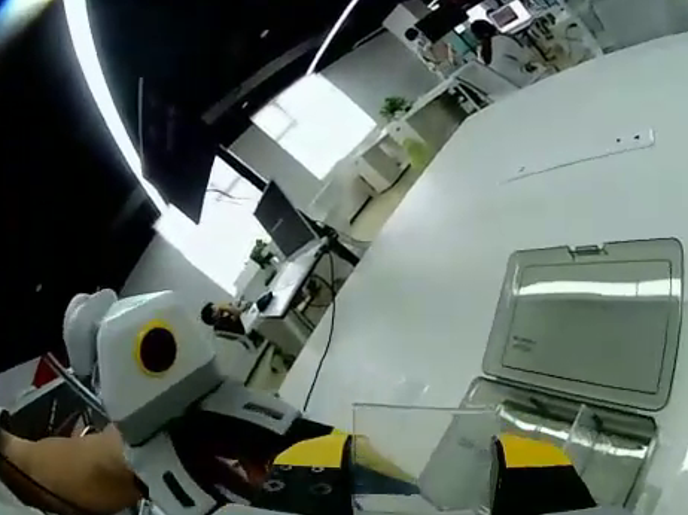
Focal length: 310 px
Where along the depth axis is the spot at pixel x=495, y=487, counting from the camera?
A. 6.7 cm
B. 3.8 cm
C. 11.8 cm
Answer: A
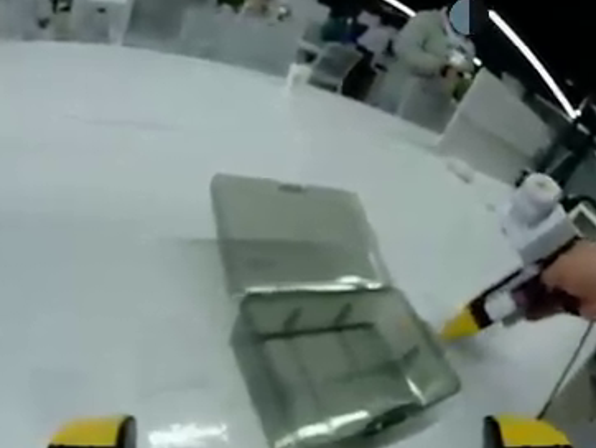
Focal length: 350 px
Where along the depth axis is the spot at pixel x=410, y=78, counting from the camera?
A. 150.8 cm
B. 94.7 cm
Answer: A
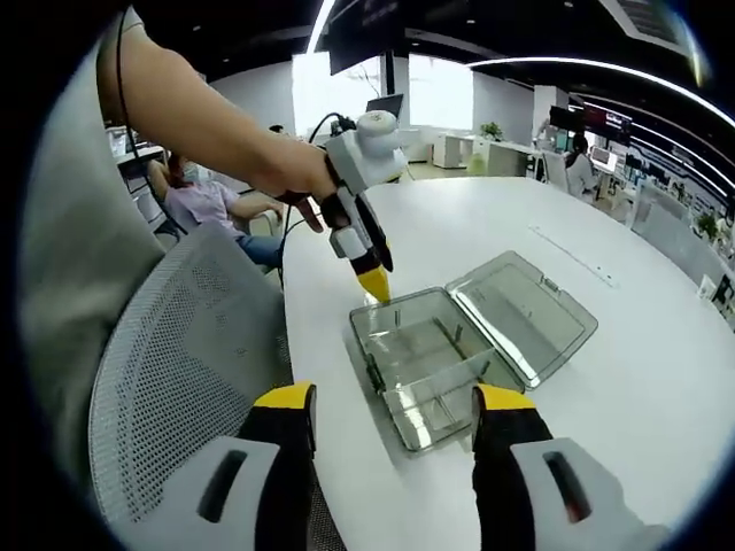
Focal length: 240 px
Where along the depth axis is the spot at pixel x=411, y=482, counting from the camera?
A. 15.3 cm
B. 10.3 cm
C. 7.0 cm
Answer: A
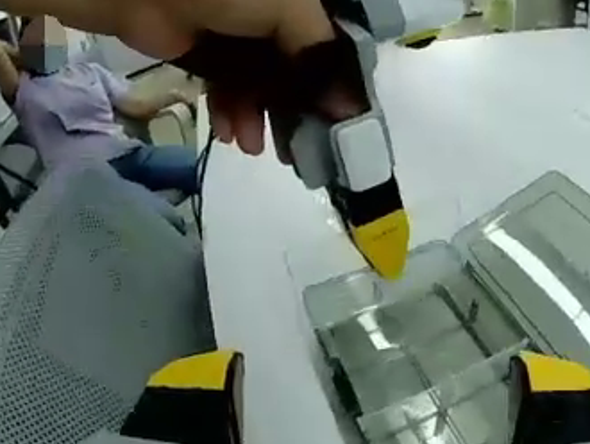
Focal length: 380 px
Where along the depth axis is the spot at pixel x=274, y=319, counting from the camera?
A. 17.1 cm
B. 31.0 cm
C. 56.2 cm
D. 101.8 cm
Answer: B
